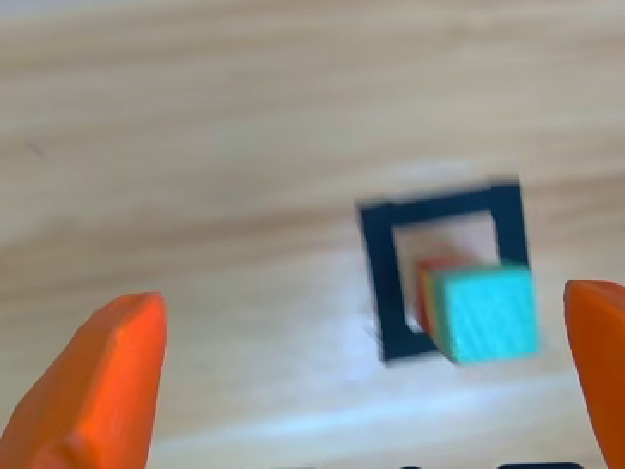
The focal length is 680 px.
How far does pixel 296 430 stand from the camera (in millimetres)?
427

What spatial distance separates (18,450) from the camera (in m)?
0.092

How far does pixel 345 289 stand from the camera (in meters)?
0.423

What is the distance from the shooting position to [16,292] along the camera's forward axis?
42.2cm

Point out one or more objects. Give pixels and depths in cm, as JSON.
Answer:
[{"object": "green cube", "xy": [490, 311], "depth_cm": 30.5}]

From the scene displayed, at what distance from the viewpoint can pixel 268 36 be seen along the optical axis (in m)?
0.416

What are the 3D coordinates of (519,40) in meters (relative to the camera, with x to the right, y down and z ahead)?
(0.126, -0.118, 0.417)

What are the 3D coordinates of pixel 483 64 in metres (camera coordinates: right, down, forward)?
(0.105, -0.104, 0.418)

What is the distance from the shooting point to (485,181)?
0.421 meters

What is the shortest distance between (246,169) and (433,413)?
195mm

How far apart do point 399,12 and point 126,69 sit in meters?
0.169

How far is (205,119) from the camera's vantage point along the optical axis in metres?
0.418

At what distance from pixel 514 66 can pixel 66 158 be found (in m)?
0.280

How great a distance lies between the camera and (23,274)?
16.59 inches

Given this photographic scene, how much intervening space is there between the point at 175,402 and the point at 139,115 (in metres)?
0.180
